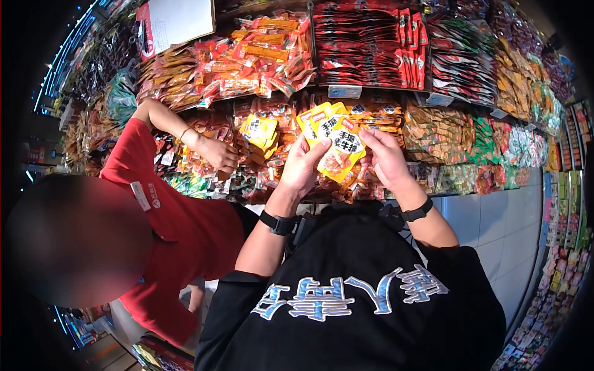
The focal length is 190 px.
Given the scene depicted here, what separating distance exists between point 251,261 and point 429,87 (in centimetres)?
59.6

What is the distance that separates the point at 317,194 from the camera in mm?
852

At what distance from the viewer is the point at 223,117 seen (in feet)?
1.978

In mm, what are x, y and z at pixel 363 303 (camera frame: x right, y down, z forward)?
(68, 148, 196)

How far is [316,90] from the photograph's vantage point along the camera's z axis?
0.560 meters

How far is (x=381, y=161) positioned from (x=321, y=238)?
187mm

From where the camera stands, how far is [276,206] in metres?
0.349

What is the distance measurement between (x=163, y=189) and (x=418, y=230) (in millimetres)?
634

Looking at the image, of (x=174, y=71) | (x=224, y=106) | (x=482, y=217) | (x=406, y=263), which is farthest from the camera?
(x=482, y=217)

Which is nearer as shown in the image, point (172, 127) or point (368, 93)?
point (172, 127)

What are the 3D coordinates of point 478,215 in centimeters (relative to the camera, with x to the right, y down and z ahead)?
(203.0, 37.3, 159.2)

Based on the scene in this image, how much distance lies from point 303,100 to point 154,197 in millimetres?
509

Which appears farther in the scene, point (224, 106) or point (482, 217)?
point (482, 217)

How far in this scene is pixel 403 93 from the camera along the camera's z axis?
543 millimetres

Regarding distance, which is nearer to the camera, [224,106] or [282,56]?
[282,56]

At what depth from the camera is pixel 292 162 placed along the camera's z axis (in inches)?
13.21

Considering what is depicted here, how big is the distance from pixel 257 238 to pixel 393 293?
25.8 centimetres

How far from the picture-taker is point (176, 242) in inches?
15.06

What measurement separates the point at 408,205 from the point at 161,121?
63.5cm

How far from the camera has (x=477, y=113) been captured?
0.512m

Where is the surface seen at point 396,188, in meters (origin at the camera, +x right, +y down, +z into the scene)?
(0.166, 0.008, 0.337)

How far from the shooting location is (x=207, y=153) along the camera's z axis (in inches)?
17.83

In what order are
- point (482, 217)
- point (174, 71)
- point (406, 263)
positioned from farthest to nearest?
1. point (482, 217)
2. point (174, 71)
3. point (406, 263)
